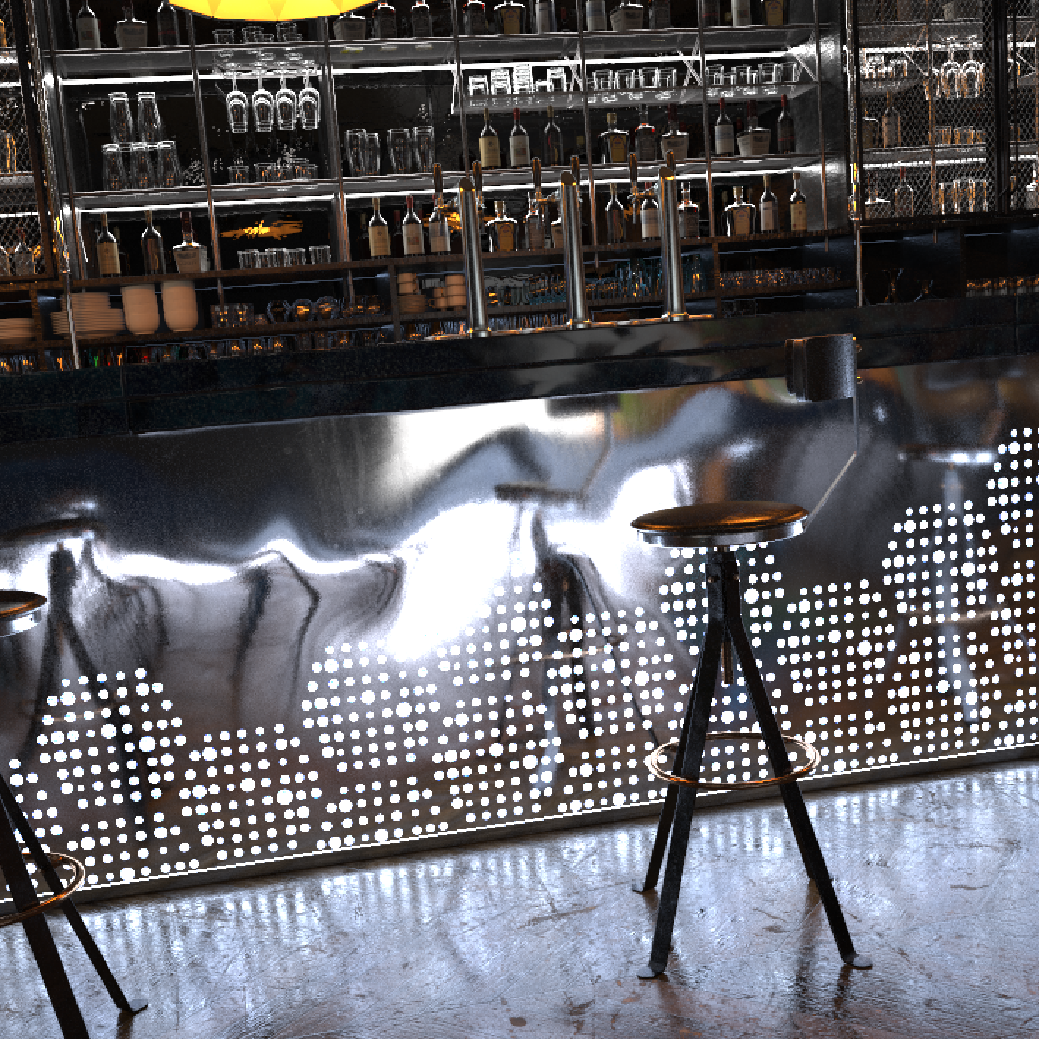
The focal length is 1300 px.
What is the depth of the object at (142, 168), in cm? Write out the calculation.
Opposite edges: (141, 141), (145, 190)
Physical span ≈ 21.0 cm
Span in pixels = √((145 - 141)² + (190 - 141)²) = 49 px
Distance = focal length × physical span / span in pixels = 1300 × 21.0 / 49 = 557.1 cm
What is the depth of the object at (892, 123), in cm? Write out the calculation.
Opposite edges: (886, 89), (889, 149)
Physical span ≈ 29.5 cm
Span in pixels = √((889 - 886)² + (149 - 89)²) = 60 px
Distance = focal length × physical span / span in pixels = 1300 × 29.5 / 60 = 639.2 cm
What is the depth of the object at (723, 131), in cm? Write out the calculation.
Opposite edges: (722, 97), (722, 156)
Physical span ≈ 27.9 cm
Span in pixels = 156 - 97 = 59 px
Distance = focal length × physical span / span in pixels = 1300 × 27.9 / 59 = 614.7 cm
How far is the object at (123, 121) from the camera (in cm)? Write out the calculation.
Opposite edges: (118, 92), (123, 144)
Physical span ≈ 22.8 cm
Span in pixels = √((123 - 118)² + (144 - 92)²) = 52 px
Distance = focal length × physical span / span in pixels = 1300 × 22.8 / 52 = 570.0 cm
